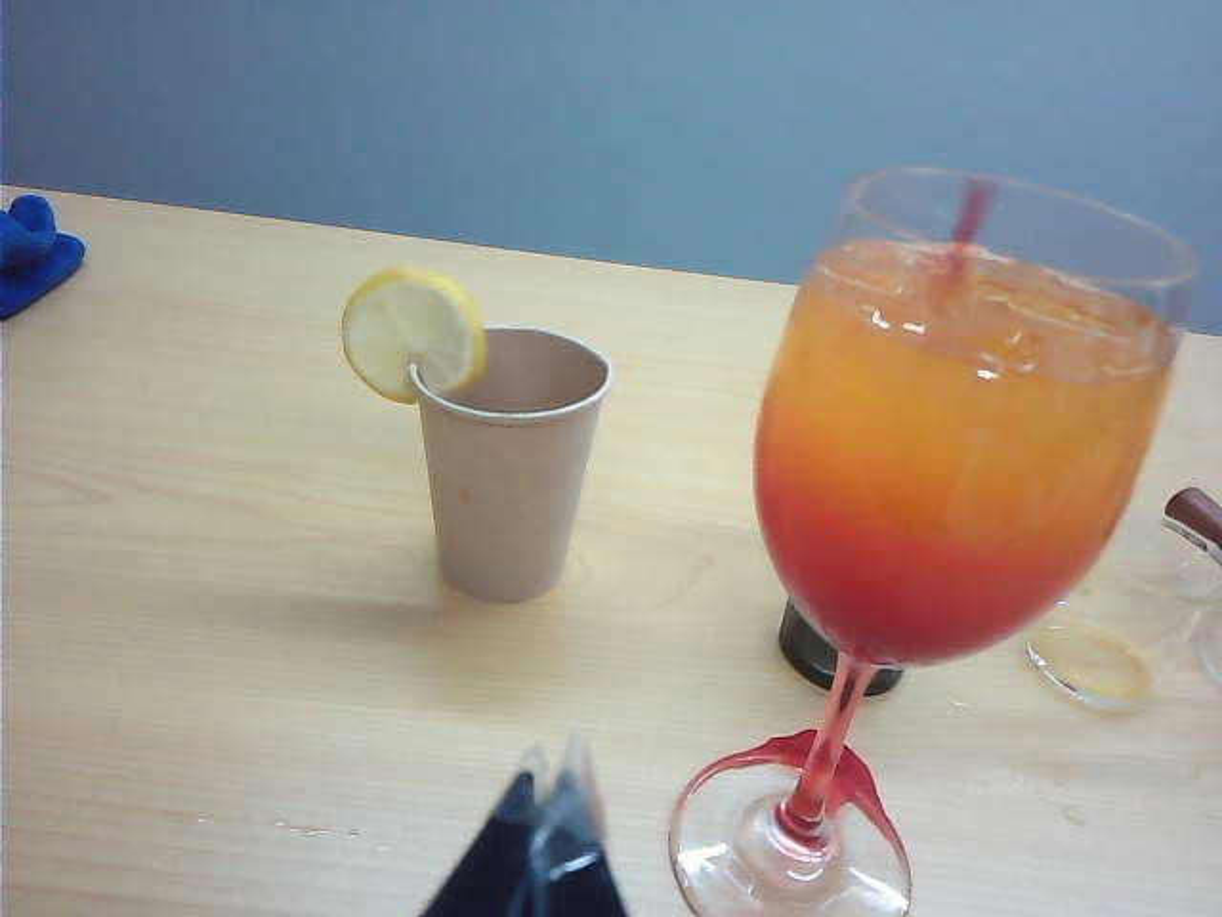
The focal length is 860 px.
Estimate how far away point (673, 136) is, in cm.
65.3
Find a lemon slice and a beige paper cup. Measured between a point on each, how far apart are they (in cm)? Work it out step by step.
Lemon slice: pixel (409, 316), depth ≈ 31.8 cm
Beige paper cup: pixel (506, 440), depth ≈ 30.1 cm
Offset in the image plane ≈ 6.0 cm
Depth offset = 31.8 - 30.1 = 1.7 cm
Total distance = sqrt(offset in the image plane^2 + depth offset^2) = sqrt(6.0^2 + 1.7^2) = 6.2 cm
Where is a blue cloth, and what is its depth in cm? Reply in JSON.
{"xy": [41, 256], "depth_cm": 53.2}
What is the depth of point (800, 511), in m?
0.18
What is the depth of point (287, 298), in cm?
57.7
